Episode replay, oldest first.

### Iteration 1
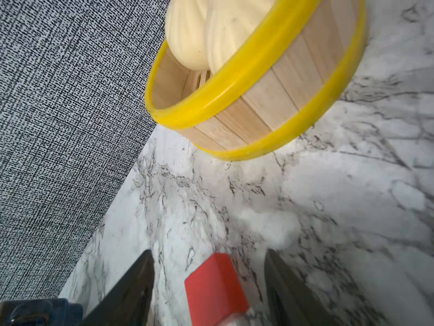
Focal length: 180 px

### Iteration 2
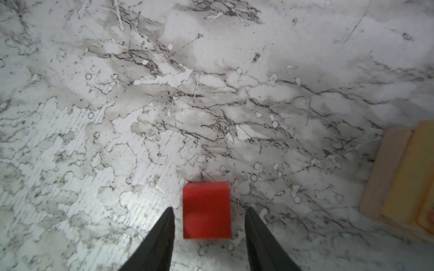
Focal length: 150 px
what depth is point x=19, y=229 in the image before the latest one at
31.2 cm
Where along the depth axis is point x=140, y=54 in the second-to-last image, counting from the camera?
31.2 cm
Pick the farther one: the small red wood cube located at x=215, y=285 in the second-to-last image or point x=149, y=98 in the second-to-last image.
Point x=149, y=98 in the second-to-last image
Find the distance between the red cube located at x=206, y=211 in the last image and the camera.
9.1 cm
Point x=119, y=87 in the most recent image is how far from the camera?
12.2 cm
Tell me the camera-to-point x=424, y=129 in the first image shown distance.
8.2 cm
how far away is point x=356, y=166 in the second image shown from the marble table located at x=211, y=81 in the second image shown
11.9 cm
